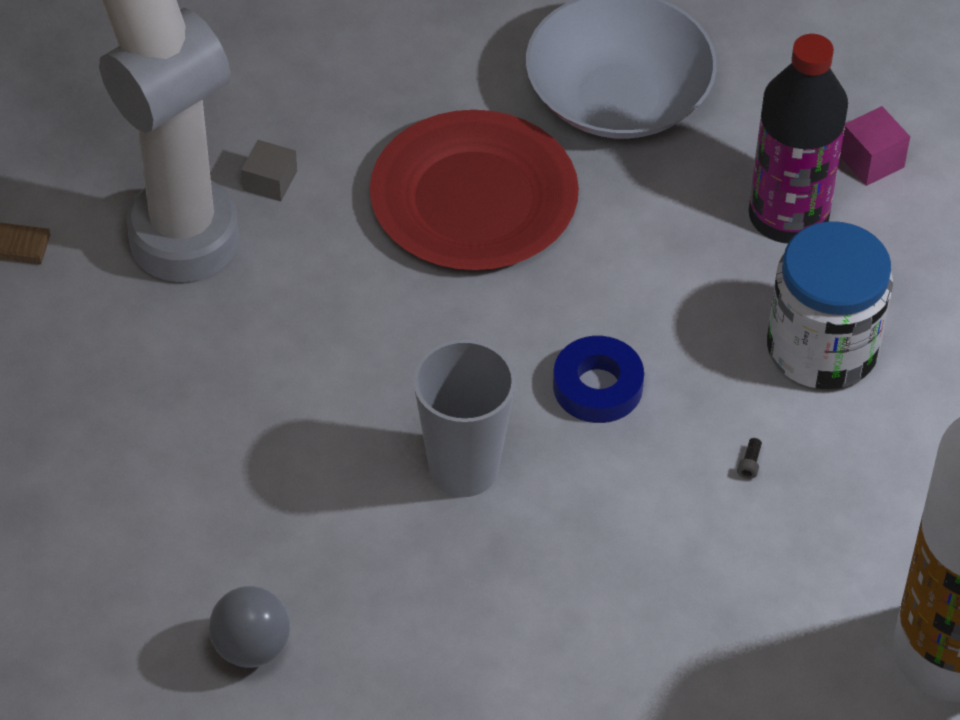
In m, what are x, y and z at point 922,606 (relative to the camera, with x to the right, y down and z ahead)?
(0.300, 0.167, 1.956)

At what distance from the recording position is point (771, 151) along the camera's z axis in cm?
219.1

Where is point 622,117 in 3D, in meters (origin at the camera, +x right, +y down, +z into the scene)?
(0.115, -0.196, 2.335)

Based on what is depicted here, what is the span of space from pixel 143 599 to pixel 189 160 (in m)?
0.332

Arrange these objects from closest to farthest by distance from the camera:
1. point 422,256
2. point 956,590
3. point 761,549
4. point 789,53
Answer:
1. point 956,590
2. point 761,549
3. point 422,256
4. point 789,53

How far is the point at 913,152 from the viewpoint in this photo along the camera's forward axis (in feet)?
7.613

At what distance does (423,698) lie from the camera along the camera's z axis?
2016 mm

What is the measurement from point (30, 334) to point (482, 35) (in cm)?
46.6

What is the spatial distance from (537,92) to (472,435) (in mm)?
374

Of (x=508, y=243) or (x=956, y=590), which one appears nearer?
(x=956, y=590)

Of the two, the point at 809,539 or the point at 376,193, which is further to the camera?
the point at 376,193

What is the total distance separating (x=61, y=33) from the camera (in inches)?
94.08

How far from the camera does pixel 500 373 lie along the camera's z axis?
6.785 ft

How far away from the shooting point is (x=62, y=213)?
2.275 m

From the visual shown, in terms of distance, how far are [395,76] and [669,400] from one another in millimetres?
388

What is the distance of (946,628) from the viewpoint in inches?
76.77

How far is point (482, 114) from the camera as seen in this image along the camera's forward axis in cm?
232.2
